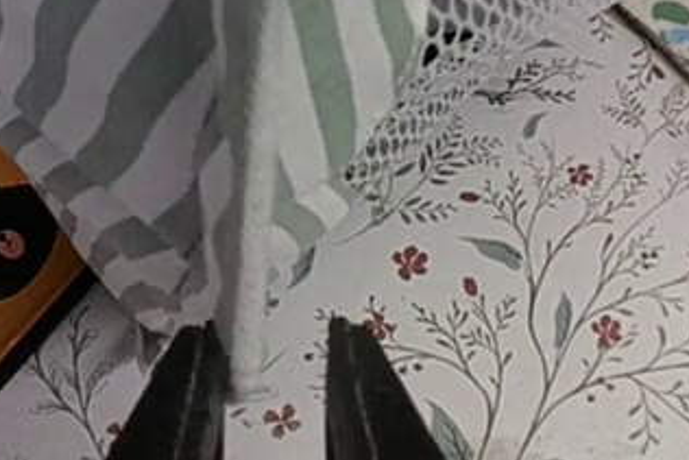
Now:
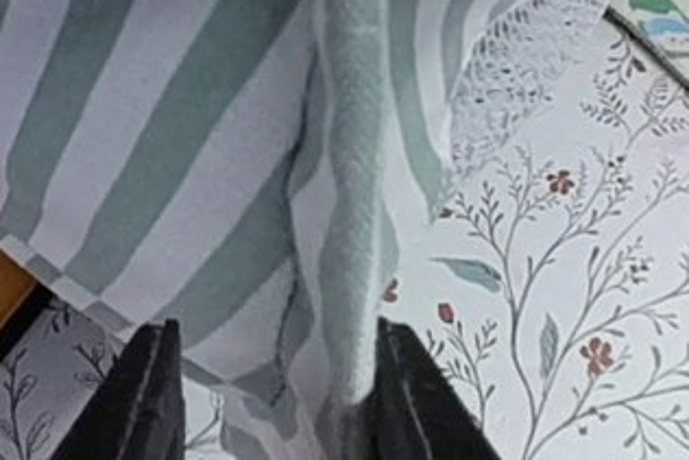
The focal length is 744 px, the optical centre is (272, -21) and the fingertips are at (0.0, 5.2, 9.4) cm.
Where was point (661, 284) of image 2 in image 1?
[669, 270]
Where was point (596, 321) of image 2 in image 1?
[607, 300]
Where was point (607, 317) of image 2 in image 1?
[617, 297]
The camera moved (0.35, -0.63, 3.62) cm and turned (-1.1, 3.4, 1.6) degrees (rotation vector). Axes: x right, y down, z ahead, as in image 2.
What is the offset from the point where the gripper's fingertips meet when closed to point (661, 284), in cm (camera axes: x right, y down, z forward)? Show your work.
Same point in image 1: (669, 270)
Lens distortion: noticeable, but triangulation still works here
Corrected for the turn = (669, 270) rotated by (1.1, -3.4, -1.6) degrees = (619, 235)
Parallax in y = 235 - 284 = -49 px
Pixels from centre = 235 - (-21) = 256 px
Depth = (focal length × move down - pixels from centre × move ahead) / parallax = (744 × (-0.63) - 256 × 3.62) / (-49) = (-468.72 - 926.72) / (-49) = -1395.44 / (-49) = 28.5 cm
Right of the camera ≈ 17.5 cm
Down from the camera ≈ 13.8 cm
Offset = (right, down, depth) - fingertips = (17.5, 13.8, 28.5) - (0.0, 5.2, 9.4) = (17.5, 8.6, 19.1) cm
Between the fingers? no
